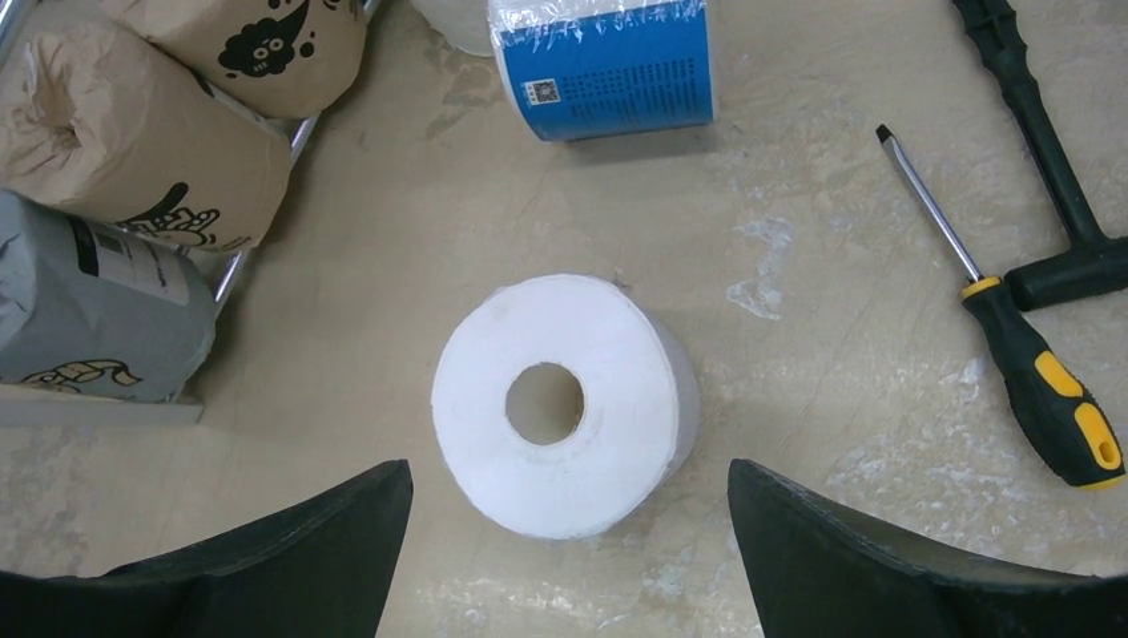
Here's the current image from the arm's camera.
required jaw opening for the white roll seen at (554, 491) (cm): 10.8
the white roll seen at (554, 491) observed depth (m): 0.239
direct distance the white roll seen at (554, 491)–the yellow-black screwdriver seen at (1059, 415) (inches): 8.8
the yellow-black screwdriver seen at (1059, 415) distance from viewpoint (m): 0.251
